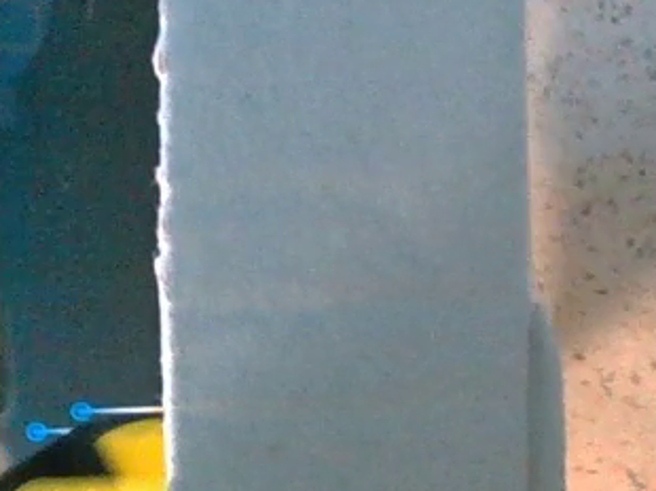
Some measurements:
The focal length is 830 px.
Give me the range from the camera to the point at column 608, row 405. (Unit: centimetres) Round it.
19 cm
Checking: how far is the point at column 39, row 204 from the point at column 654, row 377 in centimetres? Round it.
65 cm
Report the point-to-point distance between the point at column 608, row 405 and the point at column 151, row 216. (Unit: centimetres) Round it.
62 cm
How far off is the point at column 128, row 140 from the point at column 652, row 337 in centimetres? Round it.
64 cm
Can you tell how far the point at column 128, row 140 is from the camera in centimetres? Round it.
75 cm
